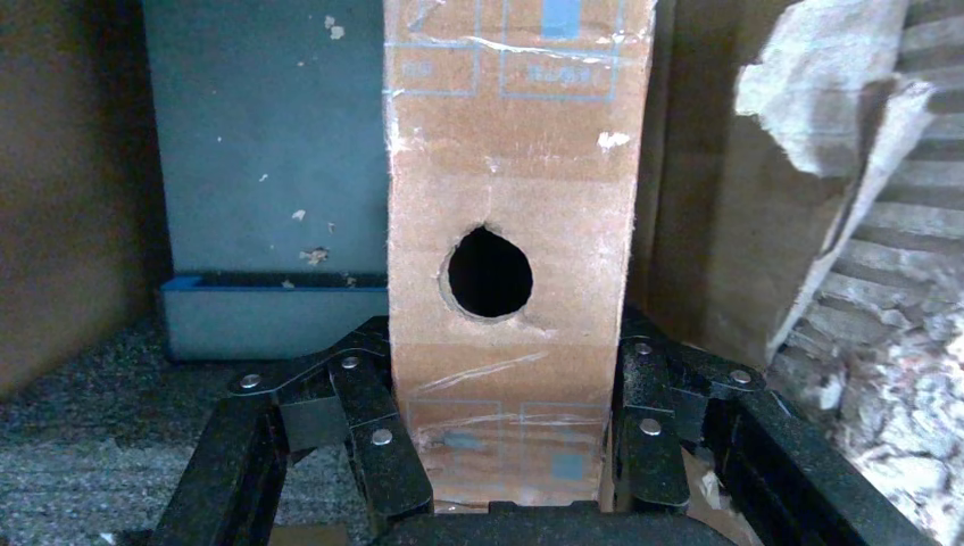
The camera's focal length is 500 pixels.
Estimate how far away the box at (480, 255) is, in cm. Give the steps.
Physical span ≈ 5.0 cm
Opposite edges: (389, 255), (629, 255)
Apparent span = 629 - 389 = 240 px
Depth = focal length * physical span / apparent span = 500 * 5.0 / 240 = 10.4 cm
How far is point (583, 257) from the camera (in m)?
0.10
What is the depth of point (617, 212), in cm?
10.0
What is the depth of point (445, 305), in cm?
10.7
